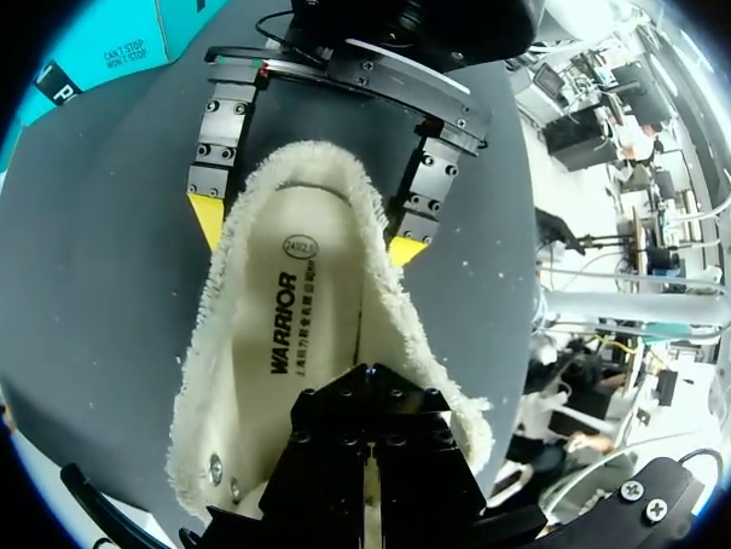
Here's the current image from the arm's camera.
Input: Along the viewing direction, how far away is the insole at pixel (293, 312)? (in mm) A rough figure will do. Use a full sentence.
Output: The distance between the lens and the insole at pixel (293, 312) is 115mm.
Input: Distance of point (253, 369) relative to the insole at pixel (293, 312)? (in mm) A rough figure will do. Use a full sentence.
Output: The insole at pixel (293, 312) and point (253, 369) sit about 33mm from each other.
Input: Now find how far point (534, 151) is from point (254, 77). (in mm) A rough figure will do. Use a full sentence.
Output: The direct distance between point (254, 77) and point (534, 151) works out to 2077mm.
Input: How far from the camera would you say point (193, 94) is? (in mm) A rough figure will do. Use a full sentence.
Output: In camera coordinates, point (193, 94) has a depth of 116mm.
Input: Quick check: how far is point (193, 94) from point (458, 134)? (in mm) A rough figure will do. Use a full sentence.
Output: Going straight from point (193, 94) to point (458, 134) covers 177mm.
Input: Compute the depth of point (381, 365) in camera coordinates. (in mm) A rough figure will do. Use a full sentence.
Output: From the viewpoint of this photo, point (381, 365) is 108mm away.
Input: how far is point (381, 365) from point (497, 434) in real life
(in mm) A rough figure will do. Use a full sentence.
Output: distance from point (497, 434) to point (381, 365) is roughly 217mm
